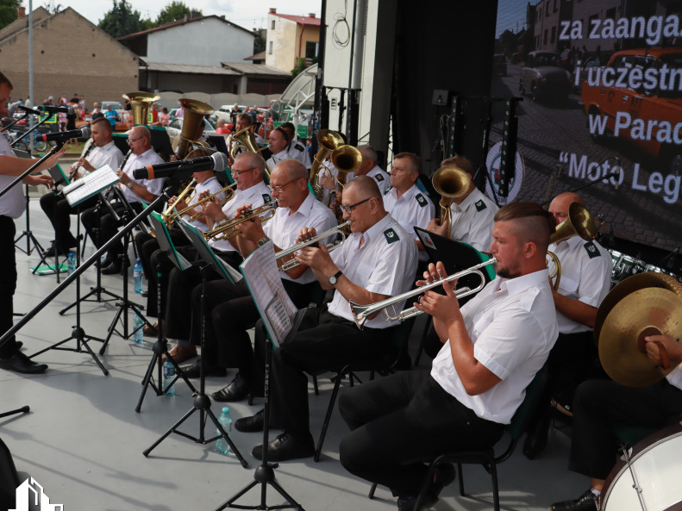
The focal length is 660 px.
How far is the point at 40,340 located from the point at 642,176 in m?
5.27

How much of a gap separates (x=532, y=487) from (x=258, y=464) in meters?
1.55

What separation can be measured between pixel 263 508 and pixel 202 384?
30.9 inches

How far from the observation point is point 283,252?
4.23m

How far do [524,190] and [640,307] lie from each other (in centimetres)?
451

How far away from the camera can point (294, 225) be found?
194 inches

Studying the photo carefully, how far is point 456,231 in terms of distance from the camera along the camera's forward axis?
5.53 meters

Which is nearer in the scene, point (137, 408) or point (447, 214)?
point (137, 408)

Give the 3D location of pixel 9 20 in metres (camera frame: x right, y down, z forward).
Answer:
(-25.13, -17.87, 50.14)

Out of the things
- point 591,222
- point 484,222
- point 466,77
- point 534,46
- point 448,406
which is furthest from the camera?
point 466,77

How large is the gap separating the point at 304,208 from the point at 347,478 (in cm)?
205

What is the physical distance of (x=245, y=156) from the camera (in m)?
5.58

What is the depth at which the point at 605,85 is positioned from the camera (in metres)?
6.11

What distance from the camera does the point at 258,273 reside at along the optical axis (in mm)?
3110

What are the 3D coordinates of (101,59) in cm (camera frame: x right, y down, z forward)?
(-1636, -1336, 4514)

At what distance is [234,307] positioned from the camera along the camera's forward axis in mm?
4606

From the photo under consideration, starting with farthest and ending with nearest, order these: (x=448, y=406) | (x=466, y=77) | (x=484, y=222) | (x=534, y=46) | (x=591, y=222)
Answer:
1. (x=466, y=77)
2. (x=534, y=46)
3. (x=484, y=222)
4. (x=591, y=222)
5. (x=448, y=406)

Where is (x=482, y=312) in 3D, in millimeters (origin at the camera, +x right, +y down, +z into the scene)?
(656, 264, 3079)

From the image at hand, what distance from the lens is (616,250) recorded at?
197 inches

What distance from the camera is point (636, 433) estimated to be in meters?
3.16

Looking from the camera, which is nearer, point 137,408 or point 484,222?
point 137,408

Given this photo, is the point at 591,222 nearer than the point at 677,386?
No

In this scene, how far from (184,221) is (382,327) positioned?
129cm
